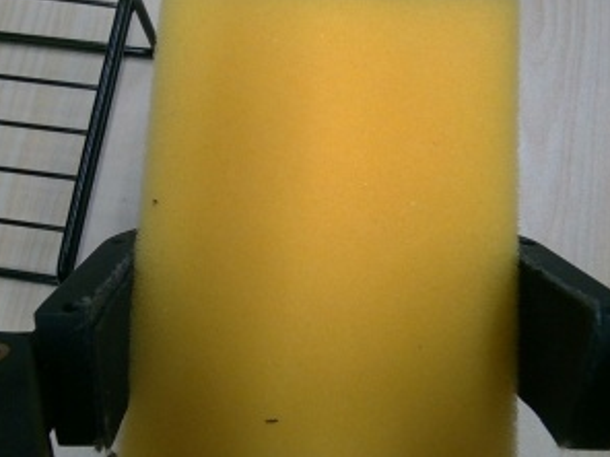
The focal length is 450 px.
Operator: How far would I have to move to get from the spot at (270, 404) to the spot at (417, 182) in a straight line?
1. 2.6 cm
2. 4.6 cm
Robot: 2
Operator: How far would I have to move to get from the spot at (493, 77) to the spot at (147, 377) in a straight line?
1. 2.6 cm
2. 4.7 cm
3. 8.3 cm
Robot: 3
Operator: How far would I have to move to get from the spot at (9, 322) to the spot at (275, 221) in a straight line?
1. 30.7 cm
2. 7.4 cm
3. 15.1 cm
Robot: 3
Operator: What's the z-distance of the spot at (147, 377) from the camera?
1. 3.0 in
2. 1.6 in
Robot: 1
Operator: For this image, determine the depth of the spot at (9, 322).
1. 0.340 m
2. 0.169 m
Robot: 2
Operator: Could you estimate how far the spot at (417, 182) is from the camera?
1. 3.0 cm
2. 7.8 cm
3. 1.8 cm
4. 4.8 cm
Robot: 2
